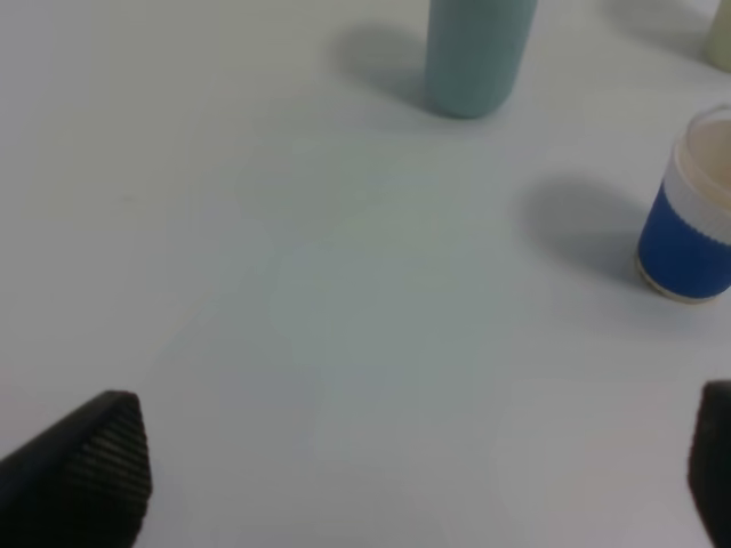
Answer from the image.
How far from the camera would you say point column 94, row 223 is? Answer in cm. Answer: 39.3
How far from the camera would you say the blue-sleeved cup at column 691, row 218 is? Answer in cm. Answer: 32.0
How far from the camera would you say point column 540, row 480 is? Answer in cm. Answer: 31.1
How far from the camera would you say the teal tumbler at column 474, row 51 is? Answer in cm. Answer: 40.8
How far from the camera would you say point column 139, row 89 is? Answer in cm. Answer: 46.7
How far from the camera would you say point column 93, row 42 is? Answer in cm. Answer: 49.7
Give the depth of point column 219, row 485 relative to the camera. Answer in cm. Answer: 30.2
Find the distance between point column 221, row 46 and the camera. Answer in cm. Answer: 50.1
